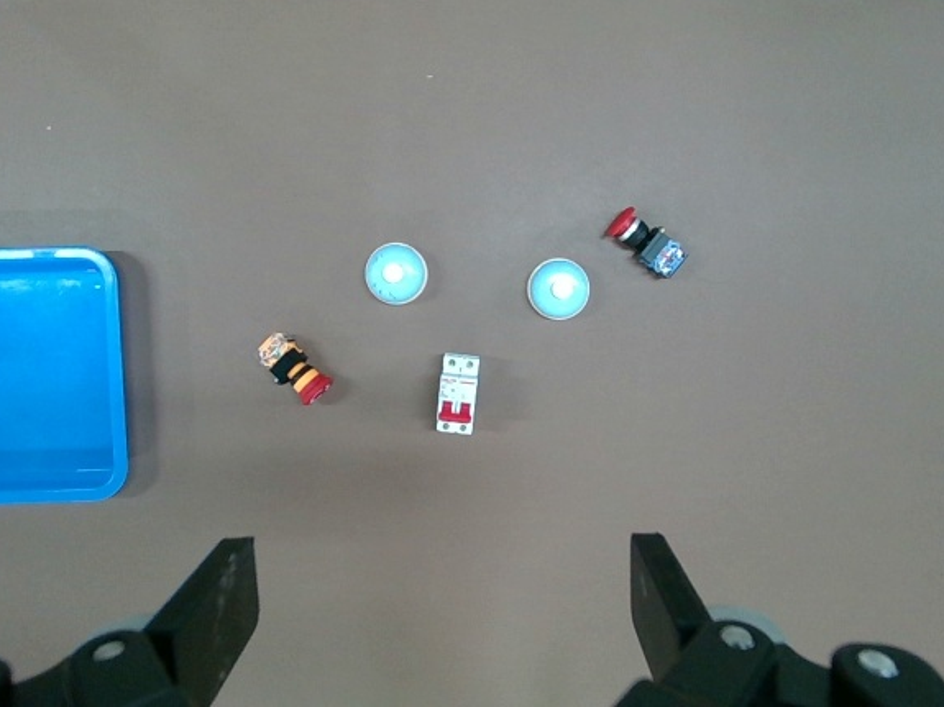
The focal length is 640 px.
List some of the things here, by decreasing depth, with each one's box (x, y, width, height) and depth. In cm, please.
- yellow black toy figure: [258, 333, 75, 72], 64.3 cm
- light blue round disc: [364, 243, 64, 62], 63.4 cm
- light blue round disc: [527, 258, 62, 62], 63.1 cm
- white circuit breaker: [437, 353, 42, 82], 62.2 cm

